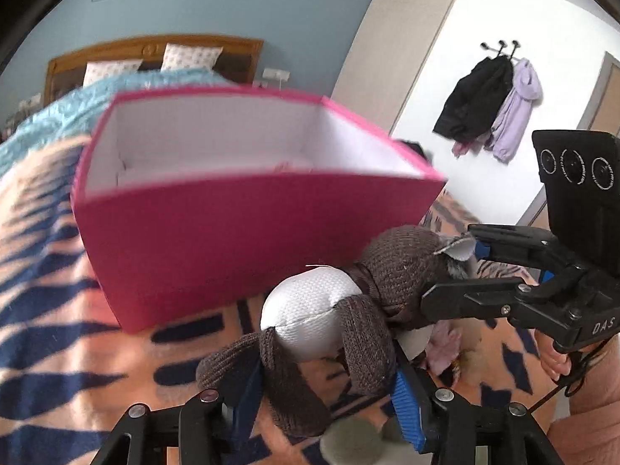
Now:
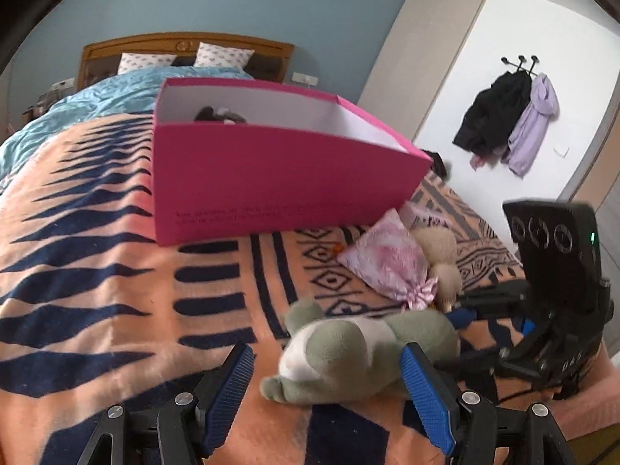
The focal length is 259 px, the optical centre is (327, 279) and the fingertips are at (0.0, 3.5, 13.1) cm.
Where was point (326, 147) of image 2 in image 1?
[325, 189]
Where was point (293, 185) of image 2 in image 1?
[283, 241]
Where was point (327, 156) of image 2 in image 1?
[326, 199]
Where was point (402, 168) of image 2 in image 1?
[413, 195]
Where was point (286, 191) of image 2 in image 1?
[274, 248]
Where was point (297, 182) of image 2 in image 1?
[288, 236]
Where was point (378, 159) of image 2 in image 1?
[388, 191]
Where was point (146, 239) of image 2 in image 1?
[109, 327]
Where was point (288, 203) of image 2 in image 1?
[279, 260]
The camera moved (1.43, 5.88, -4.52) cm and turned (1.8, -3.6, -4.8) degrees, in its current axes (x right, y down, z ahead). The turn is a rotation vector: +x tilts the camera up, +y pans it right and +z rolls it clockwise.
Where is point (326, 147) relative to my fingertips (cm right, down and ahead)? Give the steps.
In image 1: (325, 189)
Lens distortion: too large to triangulate
Estimated depth ≈ 19.1 cm
Right of the camera ≈ -0.1 cm
Down from the camera ≈ -10.8 cm
Offset = (right, down, depth) - fingertips = (-0.1, -10.8, 19.1) - (0.0, 3.5, 13.1) = (-0.1, -14.3, 6.0) cm
Between the fingers? no
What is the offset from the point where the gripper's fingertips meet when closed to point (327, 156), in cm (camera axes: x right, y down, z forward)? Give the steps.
In image 1: (326, 199)
Lens distortion: too large to triangulate
Estimated depth ≈ 19.9 cm
Right of the camera ≈ 0.0 cm
Down from the camera ≈ -10.4 cm
Offset = (right, down, depth) - fingertips = (0.0, -10.4, 19.9) - (0.0, 3.5, 13.1) = (0.0, -13.9, 6.8) cm
Between the fingers? no
